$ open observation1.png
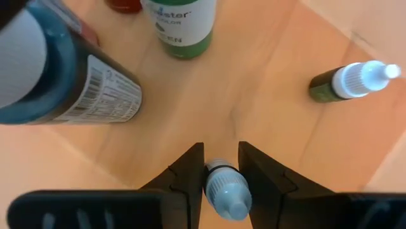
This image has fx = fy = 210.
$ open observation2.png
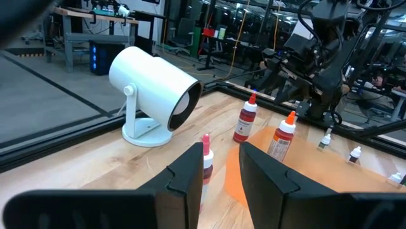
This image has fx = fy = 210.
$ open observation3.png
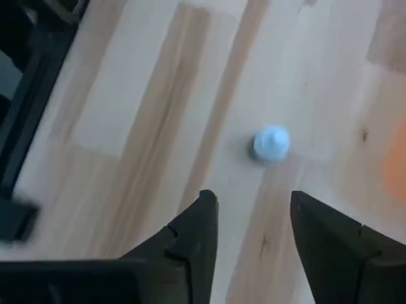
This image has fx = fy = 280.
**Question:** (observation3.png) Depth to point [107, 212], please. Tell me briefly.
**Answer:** I'd say 6.7 in.

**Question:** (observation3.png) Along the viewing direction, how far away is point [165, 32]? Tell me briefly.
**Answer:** About 7.1 in.

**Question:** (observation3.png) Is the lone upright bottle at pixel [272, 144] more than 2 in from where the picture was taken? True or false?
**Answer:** true

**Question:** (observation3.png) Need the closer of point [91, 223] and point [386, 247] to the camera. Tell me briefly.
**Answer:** Point [386, 247], it seems.

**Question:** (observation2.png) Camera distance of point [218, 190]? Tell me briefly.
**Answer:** It's roughly 13.2 in from the lens.

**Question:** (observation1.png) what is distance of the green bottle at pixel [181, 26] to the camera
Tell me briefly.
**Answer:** About 3.9 in from the camera.

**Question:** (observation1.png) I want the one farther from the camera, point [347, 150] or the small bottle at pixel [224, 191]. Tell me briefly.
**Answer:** Point [347, 150].

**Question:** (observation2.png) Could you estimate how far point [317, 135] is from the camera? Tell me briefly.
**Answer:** 24.3 in.

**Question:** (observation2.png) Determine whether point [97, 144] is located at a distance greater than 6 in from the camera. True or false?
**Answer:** true

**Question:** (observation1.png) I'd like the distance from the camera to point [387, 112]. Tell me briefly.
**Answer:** Looks like 6.0 in.

